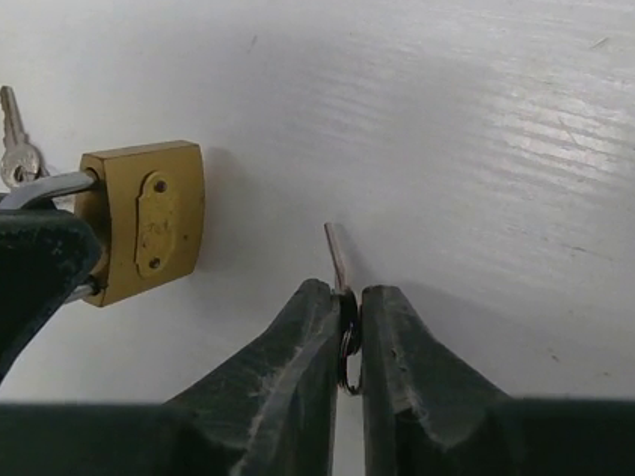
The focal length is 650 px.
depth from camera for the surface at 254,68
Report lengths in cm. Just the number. 17.2
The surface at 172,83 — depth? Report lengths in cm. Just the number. 18.4
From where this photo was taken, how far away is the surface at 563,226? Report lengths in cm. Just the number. 13.8
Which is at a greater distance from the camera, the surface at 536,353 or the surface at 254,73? surface at 254,73
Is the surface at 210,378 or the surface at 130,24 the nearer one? surface at 210,378
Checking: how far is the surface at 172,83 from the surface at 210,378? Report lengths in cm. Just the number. 11.5
